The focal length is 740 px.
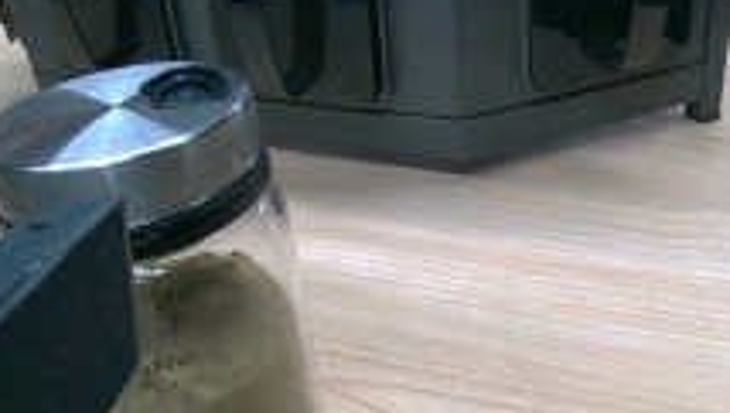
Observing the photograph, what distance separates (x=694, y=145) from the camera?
299 mm

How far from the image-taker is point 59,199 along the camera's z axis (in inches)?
4.77

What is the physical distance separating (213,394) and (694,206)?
0.191 metres

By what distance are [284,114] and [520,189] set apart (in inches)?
4.19

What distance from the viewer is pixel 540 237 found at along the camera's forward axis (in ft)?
0.829

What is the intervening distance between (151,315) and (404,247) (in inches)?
5.34

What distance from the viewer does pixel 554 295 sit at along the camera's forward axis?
0.739ft

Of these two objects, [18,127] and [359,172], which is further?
[359,172]

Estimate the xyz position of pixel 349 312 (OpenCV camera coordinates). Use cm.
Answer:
(-0.4, 3.2, 22.9)

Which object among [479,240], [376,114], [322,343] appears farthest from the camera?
[376,114]

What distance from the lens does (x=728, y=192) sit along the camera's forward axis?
0.264 meters

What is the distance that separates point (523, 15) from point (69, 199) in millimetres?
189

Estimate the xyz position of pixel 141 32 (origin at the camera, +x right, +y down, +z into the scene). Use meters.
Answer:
(-0.096, -0.075, 0.322)

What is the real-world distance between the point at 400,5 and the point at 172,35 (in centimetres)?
10.7

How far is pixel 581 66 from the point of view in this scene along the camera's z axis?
0.923 feet

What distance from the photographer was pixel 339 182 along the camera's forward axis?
30.2 cm

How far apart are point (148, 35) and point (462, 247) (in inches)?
6.63

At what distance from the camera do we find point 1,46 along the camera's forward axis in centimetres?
52.3

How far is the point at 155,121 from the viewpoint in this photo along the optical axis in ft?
0.422

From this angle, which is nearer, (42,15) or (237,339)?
(237,339)

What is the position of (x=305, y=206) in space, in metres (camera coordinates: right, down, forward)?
(-0.022, 0.000, 0.288)

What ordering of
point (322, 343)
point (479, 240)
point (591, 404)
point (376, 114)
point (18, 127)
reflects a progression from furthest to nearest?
point (376, 114)
point (479, 240)
point (322, 343)
point (591, 404)
point (18, 127)
